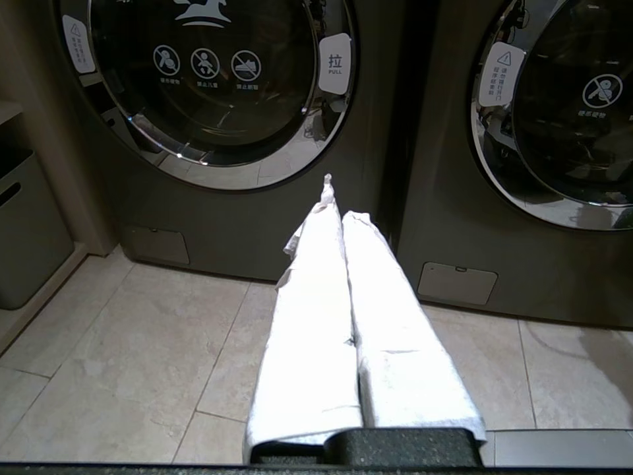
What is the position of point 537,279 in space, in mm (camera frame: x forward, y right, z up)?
(956, 482, -92)

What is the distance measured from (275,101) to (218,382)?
23.44 inches

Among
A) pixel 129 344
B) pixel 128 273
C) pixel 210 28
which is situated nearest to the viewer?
pixel 210 28

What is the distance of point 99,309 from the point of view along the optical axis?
1.055m

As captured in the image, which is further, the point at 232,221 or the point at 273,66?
the point at 232,221

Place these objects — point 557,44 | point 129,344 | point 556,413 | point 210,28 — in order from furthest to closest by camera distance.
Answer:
point 129,344 → point 556,413 → point 210,28 → point 557,44

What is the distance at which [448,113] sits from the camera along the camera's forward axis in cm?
76.7

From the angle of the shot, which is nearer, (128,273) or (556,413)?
(556,413)

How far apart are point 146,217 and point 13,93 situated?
0.373 metres

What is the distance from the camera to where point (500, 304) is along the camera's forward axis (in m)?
1.024

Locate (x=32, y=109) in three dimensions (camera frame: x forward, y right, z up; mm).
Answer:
(887, -605, 272)

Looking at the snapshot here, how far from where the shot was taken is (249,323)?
1.035 metres

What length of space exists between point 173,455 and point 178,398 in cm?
11.5

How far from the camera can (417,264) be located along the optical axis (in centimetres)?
99.9

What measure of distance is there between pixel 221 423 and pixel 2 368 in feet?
1.710

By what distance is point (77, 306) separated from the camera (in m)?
1.060

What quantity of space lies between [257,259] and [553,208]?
25.89 inches

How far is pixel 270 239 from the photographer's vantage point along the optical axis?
40.37 inches

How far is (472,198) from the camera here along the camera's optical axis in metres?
0.859

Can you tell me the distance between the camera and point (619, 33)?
25.35 inches

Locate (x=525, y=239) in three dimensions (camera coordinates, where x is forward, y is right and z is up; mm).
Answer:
(897, 427, -3)

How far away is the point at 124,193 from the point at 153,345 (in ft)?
1.201

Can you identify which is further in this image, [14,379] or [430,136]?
[14,379]
